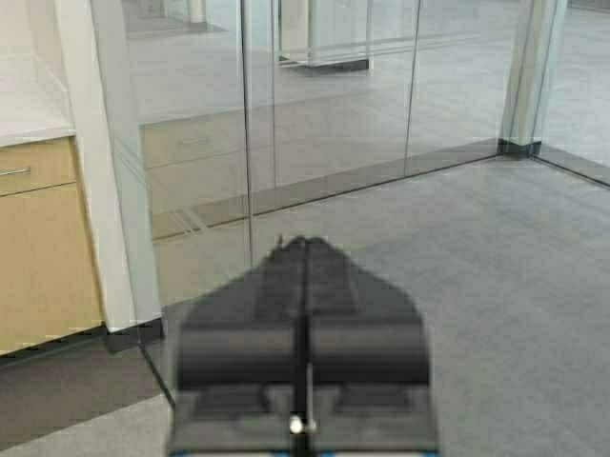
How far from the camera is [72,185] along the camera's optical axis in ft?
5.65

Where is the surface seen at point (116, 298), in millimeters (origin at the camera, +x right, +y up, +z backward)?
(-647, -253, -1872)

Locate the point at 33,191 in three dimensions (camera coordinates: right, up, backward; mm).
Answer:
(-807, 66, -1677)

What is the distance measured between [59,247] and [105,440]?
1.843 ft

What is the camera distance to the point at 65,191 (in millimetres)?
1720

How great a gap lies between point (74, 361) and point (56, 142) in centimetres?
70.5

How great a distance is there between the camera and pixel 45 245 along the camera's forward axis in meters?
1.75

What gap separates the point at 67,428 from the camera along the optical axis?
166.4 centimetres

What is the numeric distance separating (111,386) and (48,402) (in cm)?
17.2

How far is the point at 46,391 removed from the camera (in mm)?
1789

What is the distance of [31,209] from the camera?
1695 millimetres

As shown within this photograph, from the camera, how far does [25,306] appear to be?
1.80 meters

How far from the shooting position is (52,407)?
5.695ft

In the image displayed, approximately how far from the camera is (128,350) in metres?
1.96

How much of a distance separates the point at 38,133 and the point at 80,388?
2.472 ft

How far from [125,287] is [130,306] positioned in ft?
0.24

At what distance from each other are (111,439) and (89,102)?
89.9 cm

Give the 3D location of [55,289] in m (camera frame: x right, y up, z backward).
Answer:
(-0.813, -0.221, -1.825)
